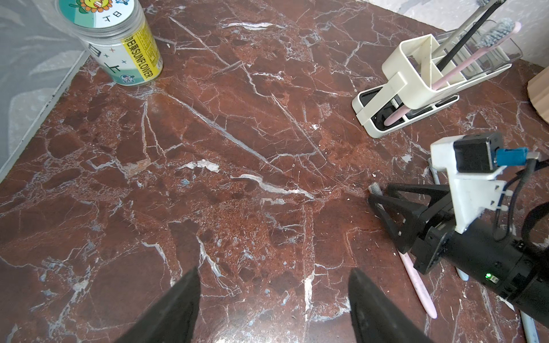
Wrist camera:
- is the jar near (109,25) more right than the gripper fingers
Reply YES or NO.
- NO
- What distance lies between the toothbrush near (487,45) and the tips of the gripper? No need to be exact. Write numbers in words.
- twenty-six centimetres
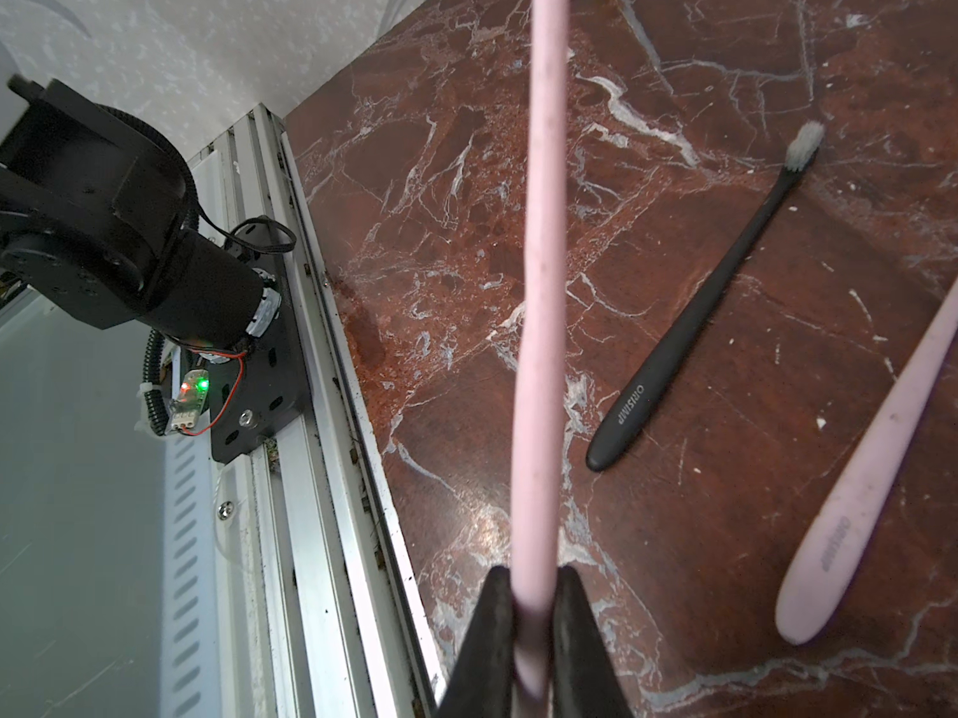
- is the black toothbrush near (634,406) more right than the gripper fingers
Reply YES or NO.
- YES
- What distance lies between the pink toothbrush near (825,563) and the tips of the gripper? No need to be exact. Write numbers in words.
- eleven centimetres
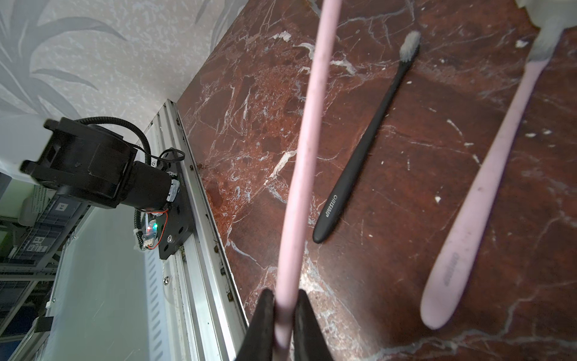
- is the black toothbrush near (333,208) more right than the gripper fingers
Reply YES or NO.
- YES
